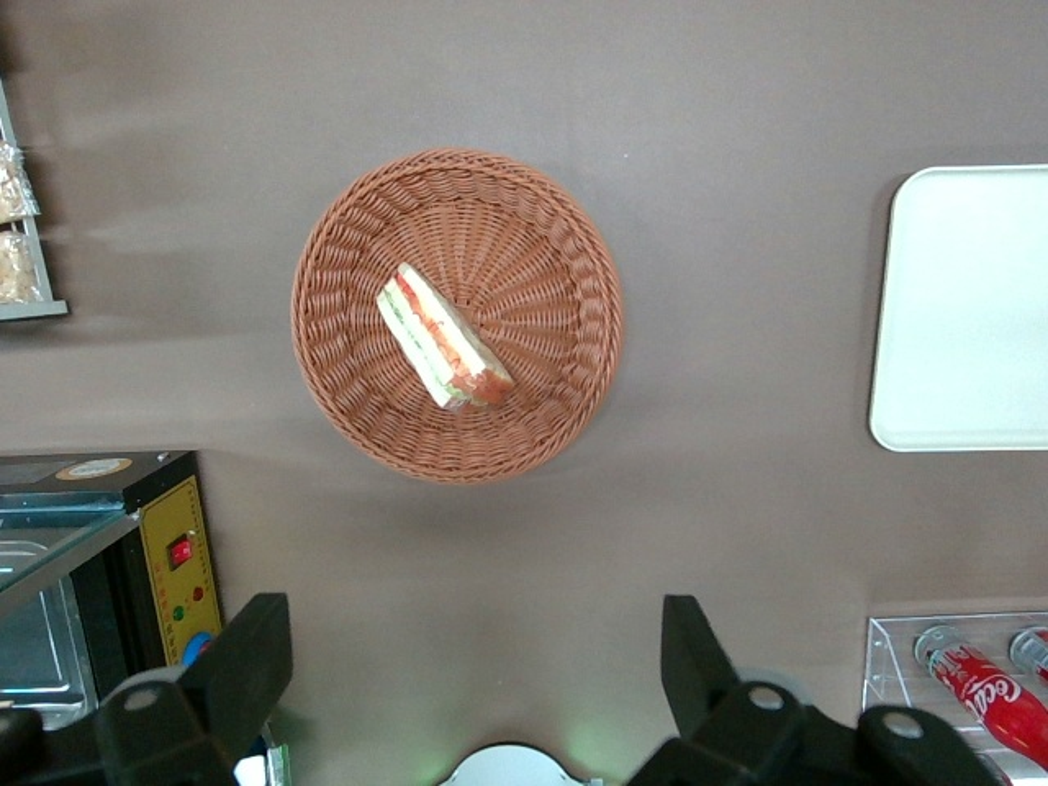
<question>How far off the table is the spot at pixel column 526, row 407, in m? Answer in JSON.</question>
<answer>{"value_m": 0.015}</answer>
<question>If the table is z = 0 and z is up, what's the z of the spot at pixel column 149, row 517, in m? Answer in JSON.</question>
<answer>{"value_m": 0.098}</answer>
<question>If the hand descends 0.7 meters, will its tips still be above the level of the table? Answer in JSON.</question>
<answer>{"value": false}</answer>
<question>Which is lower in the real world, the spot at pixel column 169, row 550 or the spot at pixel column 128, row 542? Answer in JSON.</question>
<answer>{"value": "spot at pixel column 169, row 550"}</answer>
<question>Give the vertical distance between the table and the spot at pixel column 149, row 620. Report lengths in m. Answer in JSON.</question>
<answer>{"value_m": 0.123}</answer>
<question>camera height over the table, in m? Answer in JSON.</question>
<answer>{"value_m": 0.613}</answer>
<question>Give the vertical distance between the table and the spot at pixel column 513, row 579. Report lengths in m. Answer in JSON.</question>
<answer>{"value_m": 0.000}</answer>
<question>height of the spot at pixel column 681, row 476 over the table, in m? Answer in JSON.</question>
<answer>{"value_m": 0.000}</answer>
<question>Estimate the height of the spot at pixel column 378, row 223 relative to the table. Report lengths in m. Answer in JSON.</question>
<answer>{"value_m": 0.016}</answer>
